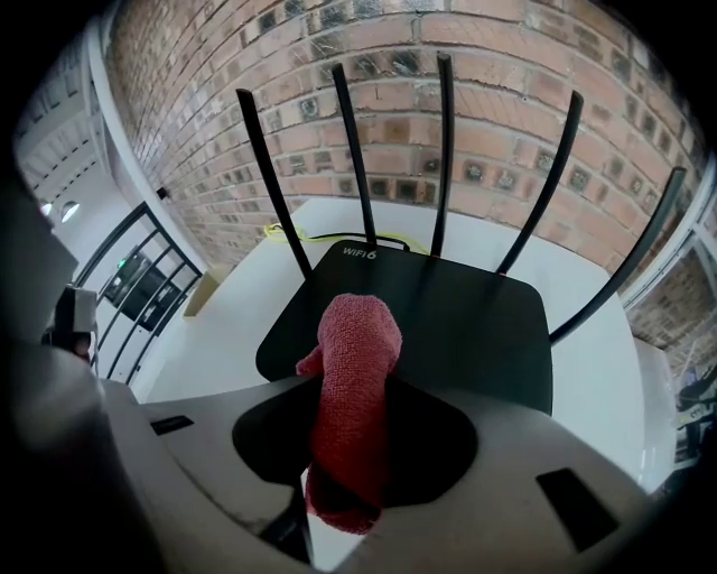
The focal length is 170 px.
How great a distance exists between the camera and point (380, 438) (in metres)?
0.07

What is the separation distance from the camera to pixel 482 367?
10.6 cm

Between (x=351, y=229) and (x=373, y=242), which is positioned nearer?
(x=373, y=242)

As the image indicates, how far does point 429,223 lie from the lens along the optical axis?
0.30 meters

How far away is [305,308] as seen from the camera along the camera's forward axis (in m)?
0.16

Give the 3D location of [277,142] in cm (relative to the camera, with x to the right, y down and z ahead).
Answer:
(-20.8, -37.0, 33.2)

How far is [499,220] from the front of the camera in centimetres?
28.4

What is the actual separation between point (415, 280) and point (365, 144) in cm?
31.1

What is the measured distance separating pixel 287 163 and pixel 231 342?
1.461 ft

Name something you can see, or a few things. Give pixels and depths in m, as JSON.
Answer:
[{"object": "black router", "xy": [448, 325], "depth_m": 0.131}, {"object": "rolled red cloth", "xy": [356, 370], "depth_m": 0.078}]

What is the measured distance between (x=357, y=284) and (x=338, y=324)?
7.7 centimetres

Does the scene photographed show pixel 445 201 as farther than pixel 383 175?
No

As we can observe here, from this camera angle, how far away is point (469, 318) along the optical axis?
0.13m

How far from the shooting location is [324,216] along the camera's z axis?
352 mm

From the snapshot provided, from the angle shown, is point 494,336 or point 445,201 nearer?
point 494,336

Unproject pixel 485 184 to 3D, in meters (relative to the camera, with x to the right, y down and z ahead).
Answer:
(0.244, -0.196, 0.249)

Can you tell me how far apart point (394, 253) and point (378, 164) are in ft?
0.82

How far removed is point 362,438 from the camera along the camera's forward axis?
2.52 inches
